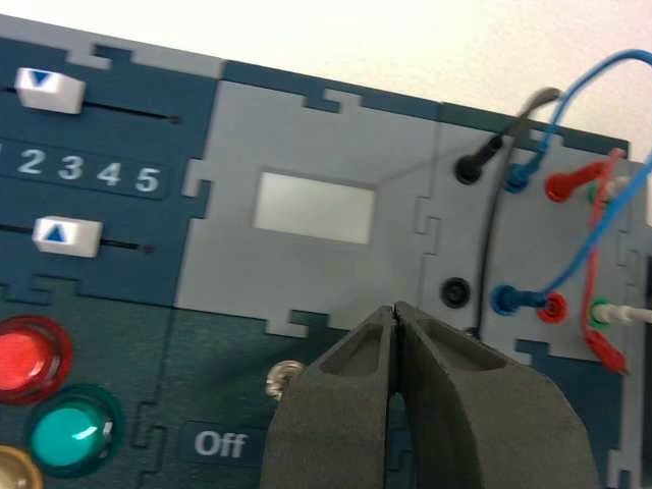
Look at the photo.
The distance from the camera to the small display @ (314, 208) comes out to 7.3 inches.
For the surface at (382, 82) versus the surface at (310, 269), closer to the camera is the surface at (310, 269).
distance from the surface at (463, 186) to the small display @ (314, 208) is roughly 2.6 inches
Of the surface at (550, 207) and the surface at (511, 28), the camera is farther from the surface at (511, 28).
